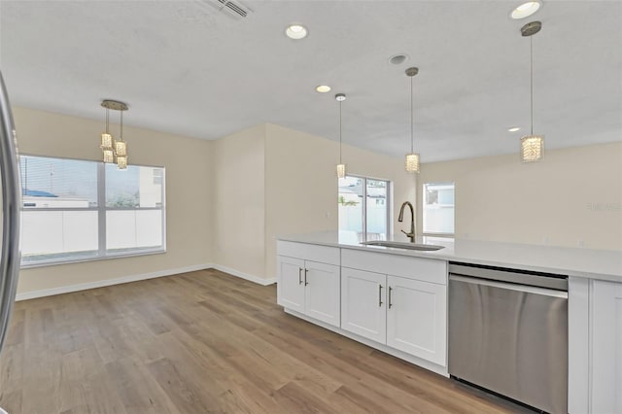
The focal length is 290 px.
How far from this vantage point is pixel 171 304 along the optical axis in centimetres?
362

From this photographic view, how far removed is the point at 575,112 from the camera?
407 cm

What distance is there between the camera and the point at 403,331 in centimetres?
225

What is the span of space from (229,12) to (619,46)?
325cm

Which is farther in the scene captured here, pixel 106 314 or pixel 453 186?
pixel 453 186

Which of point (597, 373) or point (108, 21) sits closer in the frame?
point (597, 373)

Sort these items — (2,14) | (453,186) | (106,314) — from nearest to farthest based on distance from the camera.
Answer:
(2,14), (106,314), (453,186)

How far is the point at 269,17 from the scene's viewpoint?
2123 mm

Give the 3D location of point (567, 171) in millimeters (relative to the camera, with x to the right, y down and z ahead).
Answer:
(5637, -781, 6293)

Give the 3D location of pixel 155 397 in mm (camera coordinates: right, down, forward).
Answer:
(-1042, 1283, 1921)

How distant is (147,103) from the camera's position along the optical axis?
12.1ft

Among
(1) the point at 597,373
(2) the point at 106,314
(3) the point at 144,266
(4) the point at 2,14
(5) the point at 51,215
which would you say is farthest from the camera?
(3) the point at 144,266

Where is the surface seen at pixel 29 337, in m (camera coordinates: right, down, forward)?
(-2.70, 1.25, 2.74)

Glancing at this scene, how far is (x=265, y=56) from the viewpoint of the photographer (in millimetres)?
2619

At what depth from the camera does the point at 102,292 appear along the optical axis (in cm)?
415

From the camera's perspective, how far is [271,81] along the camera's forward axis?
3.10 m

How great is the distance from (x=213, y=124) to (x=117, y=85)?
5.27ft

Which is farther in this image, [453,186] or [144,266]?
[453,186]

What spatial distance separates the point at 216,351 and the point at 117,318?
4.97 ft

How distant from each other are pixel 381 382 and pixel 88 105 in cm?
461

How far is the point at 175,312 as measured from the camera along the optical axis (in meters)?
3.35

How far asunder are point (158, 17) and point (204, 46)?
0.40 metres

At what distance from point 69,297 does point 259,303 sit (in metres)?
2.66
